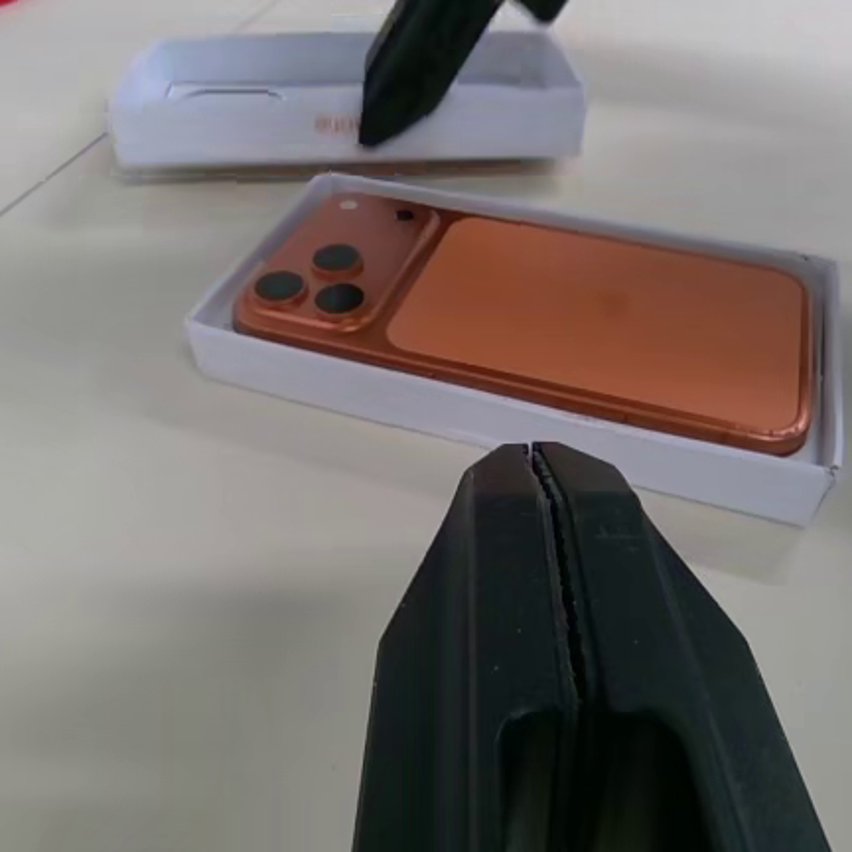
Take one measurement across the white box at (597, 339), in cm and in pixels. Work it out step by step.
Real span: about 17.9 cm
Edge pixels: (249, 254), (841, 399)
Span in pixels = sqrt((841 - 249)^2 + (399 - 254)^2) = 609 px
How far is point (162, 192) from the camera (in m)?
0.312
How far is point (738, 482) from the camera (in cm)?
19.1
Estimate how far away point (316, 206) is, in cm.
26.6
